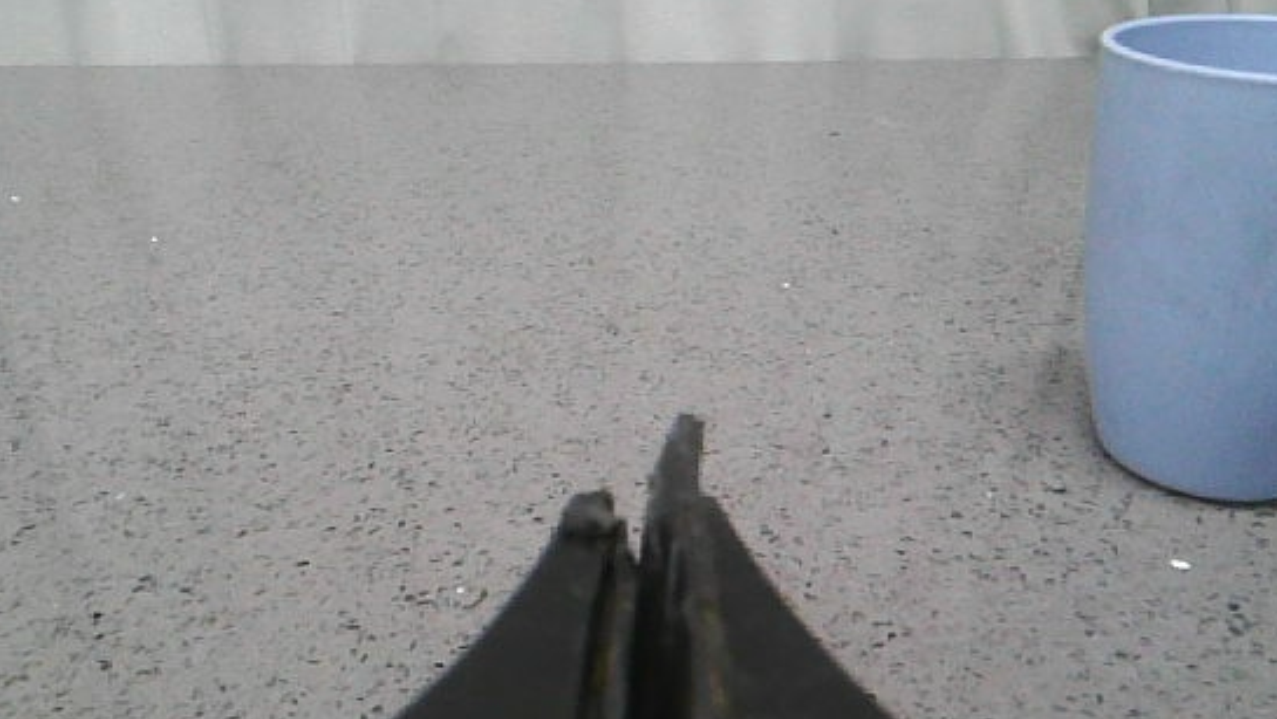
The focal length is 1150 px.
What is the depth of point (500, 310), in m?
0.396
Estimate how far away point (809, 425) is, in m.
0.318
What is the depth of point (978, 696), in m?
0.221
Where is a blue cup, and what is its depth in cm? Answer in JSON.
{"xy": [1243, 249], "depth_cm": 24.6}
